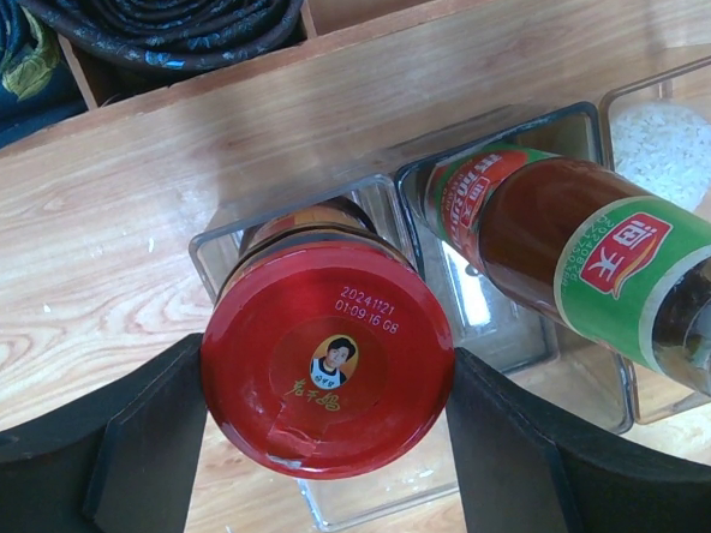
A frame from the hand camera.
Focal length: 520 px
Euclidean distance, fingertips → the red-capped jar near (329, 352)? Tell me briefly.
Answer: It measures 2.4 cm.
